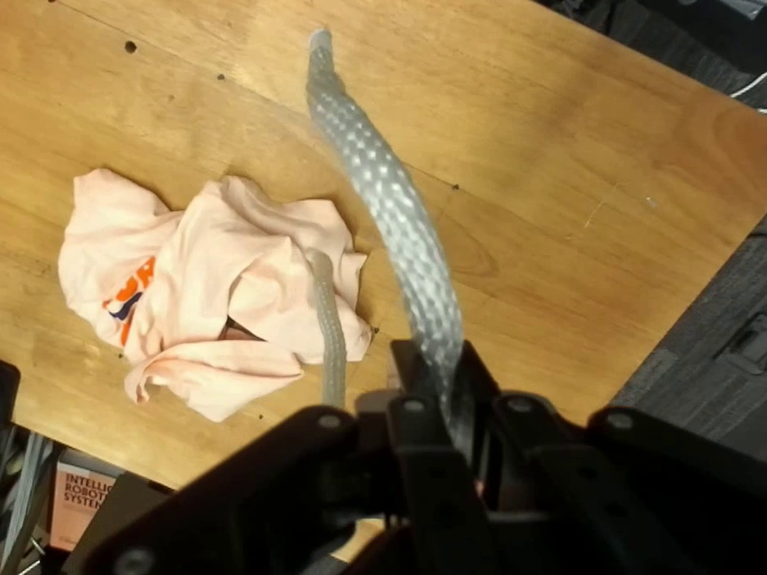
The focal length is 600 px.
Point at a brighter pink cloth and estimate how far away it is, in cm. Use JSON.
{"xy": [210, 260], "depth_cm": 50.6}
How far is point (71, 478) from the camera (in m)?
1.23
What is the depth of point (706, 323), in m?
1.42
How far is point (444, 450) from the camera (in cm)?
10.4
